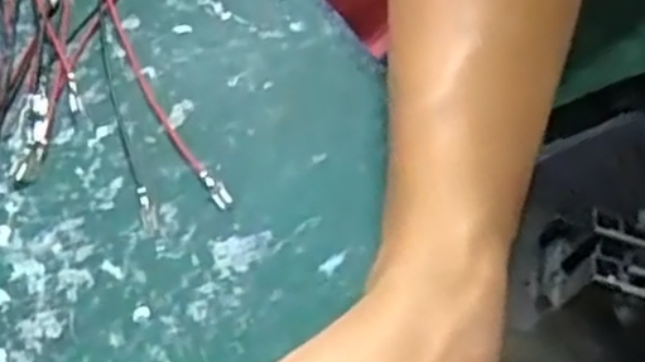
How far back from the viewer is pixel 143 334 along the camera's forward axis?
313 mm

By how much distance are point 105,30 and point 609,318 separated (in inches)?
8.89

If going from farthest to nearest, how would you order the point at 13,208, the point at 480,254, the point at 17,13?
the point at 17,13 > the point at 13,208 > the point at 480,254

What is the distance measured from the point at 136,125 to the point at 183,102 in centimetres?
2.2

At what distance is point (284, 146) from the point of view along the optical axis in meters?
0.36

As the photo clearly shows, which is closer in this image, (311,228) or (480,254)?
(480,254)

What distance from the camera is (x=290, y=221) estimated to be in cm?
34.2

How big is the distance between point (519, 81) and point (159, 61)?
0.469 ft

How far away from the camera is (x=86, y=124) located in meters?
0.34

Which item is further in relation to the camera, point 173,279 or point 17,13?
point 17,13

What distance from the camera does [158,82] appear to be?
0.36m

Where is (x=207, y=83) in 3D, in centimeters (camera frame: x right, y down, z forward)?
(-4.7, -4.0, 36.2)

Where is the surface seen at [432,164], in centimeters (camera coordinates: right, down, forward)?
(3.6, -0.6, 30.2)

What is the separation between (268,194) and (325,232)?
2.6 cm

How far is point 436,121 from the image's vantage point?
0.31m

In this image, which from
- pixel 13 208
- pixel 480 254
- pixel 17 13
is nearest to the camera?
pixel 480 254

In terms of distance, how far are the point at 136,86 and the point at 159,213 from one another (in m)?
0.06

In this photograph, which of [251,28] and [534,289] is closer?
[534,289]

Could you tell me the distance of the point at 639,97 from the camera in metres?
0.59

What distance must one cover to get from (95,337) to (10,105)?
101 mm

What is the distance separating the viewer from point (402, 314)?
26.7 centimetres

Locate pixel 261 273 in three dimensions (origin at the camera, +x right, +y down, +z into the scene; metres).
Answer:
(-0.023, 0.034, 0.331)

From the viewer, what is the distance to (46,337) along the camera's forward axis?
30.6 centimetres
